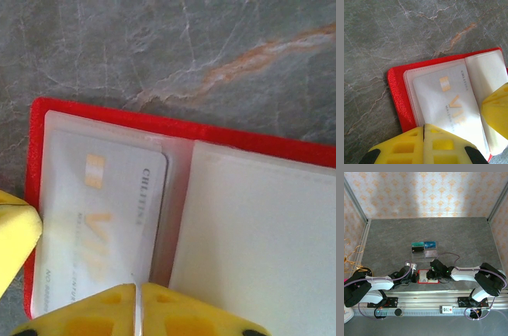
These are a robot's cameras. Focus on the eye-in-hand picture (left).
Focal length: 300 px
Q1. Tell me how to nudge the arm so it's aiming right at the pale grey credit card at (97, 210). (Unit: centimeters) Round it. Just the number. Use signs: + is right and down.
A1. [-1, -2]

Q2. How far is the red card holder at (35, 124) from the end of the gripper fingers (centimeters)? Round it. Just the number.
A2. 8

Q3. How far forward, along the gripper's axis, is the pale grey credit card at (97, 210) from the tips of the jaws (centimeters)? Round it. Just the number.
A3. 2

